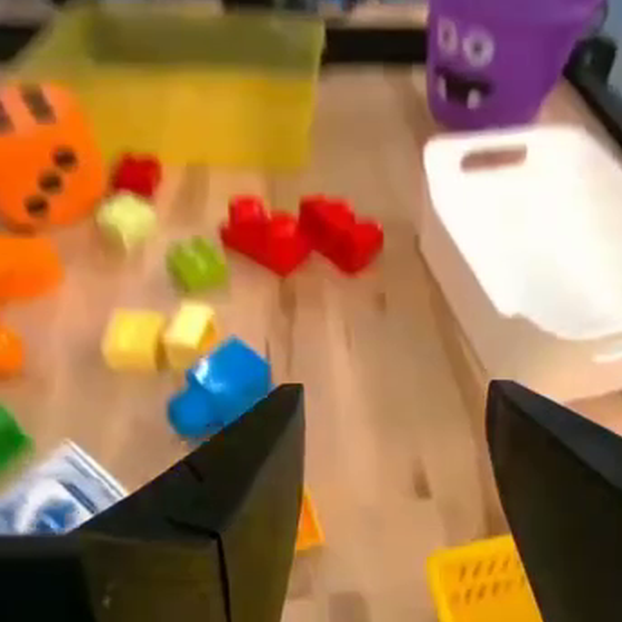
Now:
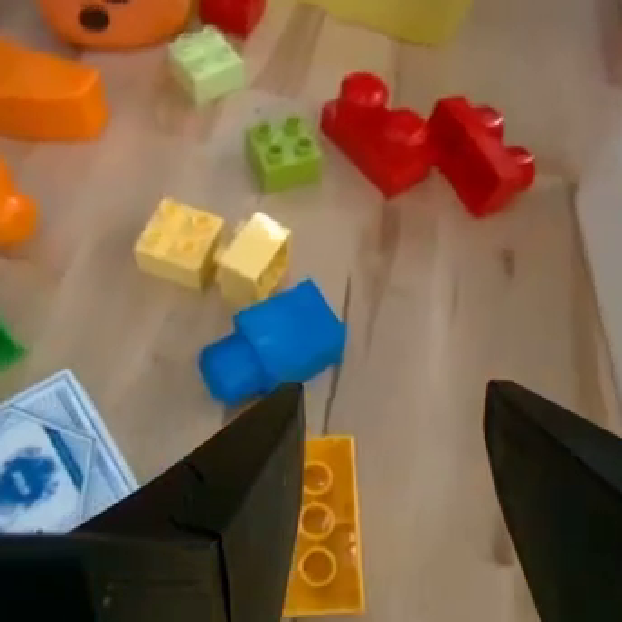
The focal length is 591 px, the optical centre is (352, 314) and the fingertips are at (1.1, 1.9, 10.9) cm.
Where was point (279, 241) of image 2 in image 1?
[207, 316]
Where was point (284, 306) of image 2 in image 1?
[221, 358]
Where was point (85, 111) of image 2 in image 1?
[47, 269]
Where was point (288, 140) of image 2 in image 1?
[198, 253]
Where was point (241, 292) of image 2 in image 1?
[187, 359]
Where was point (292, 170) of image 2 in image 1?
[206, 274]
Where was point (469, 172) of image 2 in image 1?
[336, 246]
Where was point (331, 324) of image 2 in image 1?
[259, 365]
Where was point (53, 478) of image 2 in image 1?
[74, 513]
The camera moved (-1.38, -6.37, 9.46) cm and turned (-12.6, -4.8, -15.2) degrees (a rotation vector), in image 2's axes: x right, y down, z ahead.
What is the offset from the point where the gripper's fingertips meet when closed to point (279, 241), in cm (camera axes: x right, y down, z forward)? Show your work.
In image 1: (207, 316)
Lens distortion: small
Corrected for the turn = (207, 316) rotated by (12.6, 4.8, 15.2) degrees = (277, 154)
Parallax in y = 154 - 241 = -87 px
Pixels from centre = 154 - 314 = -160 px
Depth = (focal length × move down - pixels from centre × move ahead) / parallax = (591 × (-6.37) - (-160) × 9.46) / (-87) = (-3764.67 - (-1513.6)) / (-87) = -2251.07 / (-87) = 25.9 cm
Right of the camera = (x - centre x) × depth / focal length = (279 - 352) × 25.9 / 591 = -3.2 cm
Down from the camera = (y - centre y) × depth / focal length = (241 - 314) × 25.9 / 591 = -3.2 cm
From the fingertips = (right, down, depth) - fingertips = (-3.2, -3.2, 25.9) - (1.1, 1.9, 10.9) = (-4.3, -5.1, 15.0) cm
Would the fingertips close on that exact spot? no
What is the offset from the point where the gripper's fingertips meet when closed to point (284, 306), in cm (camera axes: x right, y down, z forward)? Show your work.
In image 1: (221, 358)
Lens distortion: small
Corrected for the turn = (221, 358) rotated by (12.6, 4.8, 15.2) degrees = (281, 200)
Parallax in y = 200 - 306 = -106 px
Pixels from centre = 200 - 314 = -114 px
Depth = (focal length × move down - pixels from centre × move ahead) / parallax = (591 × (-6.37) - (-114) × 9.46) / (-106) = (-3764.67 - (-1078.44)) / (-106) = -2686.23 / (-106) = 25.3 cm
Right of the camera = (x - centre x) × depth / focal length = (284 - 352) × 25.3 / 591 = -2.9 cm
Down from the camera = (y - centre y) × depth / focal length = (306 - 314) × 25.3 / 591 = -0.3 cm
From the fingertips = (right, down, depth) - fingertips = (-2.9, -0.3, 25.3) - (1.1, 1.9, 10.9) = (-4.0, -2.2, 14.4) cm
Would the fingertips close on that exact spot? no
